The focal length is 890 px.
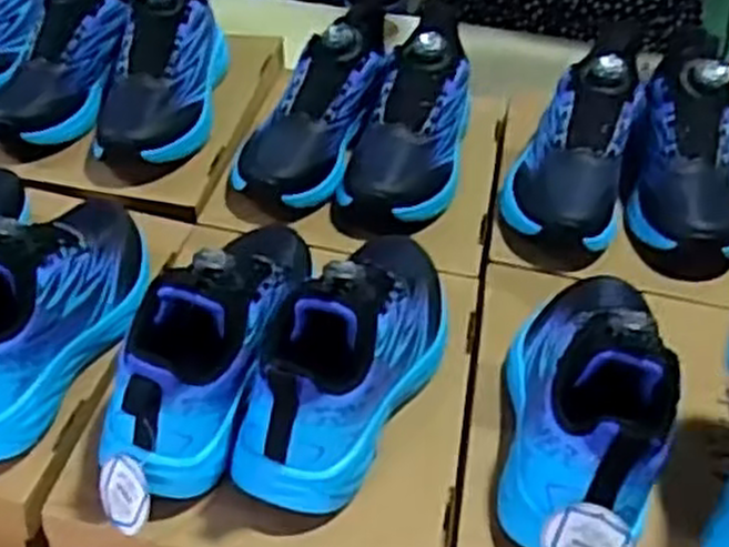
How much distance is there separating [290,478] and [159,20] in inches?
19.54

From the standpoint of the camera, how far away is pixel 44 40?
83.7 cm

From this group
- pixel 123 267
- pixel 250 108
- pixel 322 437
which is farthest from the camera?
pixel 250 108

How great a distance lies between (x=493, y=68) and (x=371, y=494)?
0.687 m

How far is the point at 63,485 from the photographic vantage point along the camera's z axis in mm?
546

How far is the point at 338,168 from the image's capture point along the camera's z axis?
0.817m

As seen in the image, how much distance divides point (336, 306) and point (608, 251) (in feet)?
1.163

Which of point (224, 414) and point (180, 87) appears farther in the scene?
point (180, 87)

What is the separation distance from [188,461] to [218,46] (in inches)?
19.99

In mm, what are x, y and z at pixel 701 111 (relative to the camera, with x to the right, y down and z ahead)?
(297, -144, 839)

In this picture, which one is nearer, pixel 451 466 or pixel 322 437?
pixel 322 437

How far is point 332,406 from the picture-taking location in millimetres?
516

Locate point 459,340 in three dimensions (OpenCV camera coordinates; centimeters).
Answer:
(7.2, 5.2, 69.9)

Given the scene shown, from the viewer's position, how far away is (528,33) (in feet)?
4.038

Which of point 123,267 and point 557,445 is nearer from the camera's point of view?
point 557,445

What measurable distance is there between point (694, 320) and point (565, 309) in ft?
0.428

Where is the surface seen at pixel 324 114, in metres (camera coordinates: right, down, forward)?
(-0.037, -0.143, 0.806)

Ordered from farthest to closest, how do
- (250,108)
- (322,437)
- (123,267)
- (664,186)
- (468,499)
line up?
(250,108) → (664,186) → (123,267) → (468,499) → (322,437)

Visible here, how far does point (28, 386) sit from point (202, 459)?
125mm

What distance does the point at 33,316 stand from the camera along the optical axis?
54.6 centimetres

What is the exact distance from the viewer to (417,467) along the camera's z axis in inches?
23.14

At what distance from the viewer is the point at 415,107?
2.706 feet

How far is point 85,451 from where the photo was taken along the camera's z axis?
0.563m
